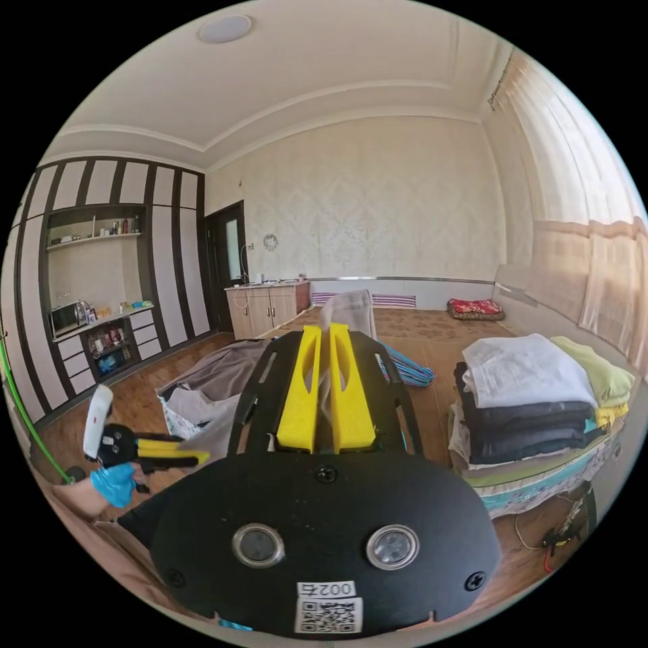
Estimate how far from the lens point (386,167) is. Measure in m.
1.9 m.

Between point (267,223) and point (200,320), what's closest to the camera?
Point (267,223).

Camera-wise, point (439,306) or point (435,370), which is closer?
Point (435,370).

